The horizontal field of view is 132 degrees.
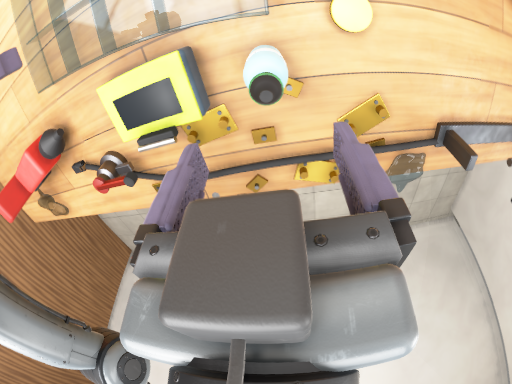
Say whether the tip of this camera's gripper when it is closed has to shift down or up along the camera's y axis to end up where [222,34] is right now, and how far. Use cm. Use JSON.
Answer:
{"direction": "up", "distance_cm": 21.8}

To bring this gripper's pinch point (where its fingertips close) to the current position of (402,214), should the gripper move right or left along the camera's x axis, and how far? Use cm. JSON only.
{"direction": "right", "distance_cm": 5.1}

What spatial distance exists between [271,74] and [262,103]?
0.031 metres

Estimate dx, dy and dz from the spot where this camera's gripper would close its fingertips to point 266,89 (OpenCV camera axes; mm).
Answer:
(2, -61, 32)

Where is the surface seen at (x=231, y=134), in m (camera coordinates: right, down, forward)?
(-0.048, -0.112, 0.422)

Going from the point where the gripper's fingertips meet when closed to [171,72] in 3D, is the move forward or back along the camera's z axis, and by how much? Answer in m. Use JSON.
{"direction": "forward", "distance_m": 0.125}

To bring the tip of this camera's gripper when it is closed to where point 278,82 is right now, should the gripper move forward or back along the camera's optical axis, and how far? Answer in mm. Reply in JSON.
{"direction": "forward", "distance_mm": 39}

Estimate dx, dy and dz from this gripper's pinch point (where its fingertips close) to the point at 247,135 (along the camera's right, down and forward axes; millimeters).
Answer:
(-24, -78, 268)

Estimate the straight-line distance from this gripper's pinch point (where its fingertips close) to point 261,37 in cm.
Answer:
25.2

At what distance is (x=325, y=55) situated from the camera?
1.003 feet

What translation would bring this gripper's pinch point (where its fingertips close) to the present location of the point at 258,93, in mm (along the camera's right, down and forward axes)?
(-5, -61, 39)

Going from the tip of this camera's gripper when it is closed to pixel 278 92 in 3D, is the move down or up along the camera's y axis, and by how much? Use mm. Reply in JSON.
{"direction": "up", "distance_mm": 64}

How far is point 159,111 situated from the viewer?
32.2cm

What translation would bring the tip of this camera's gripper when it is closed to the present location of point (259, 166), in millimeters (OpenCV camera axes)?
(0, -21, 298)

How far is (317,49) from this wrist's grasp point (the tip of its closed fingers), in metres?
0.263

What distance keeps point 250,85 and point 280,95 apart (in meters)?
0.031

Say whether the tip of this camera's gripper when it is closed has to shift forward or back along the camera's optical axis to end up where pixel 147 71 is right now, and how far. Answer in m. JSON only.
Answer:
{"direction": "forward", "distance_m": 0.120}

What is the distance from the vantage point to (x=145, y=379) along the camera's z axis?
20.9 cm

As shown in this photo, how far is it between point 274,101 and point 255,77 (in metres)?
0.030

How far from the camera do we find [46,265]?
1166 mm
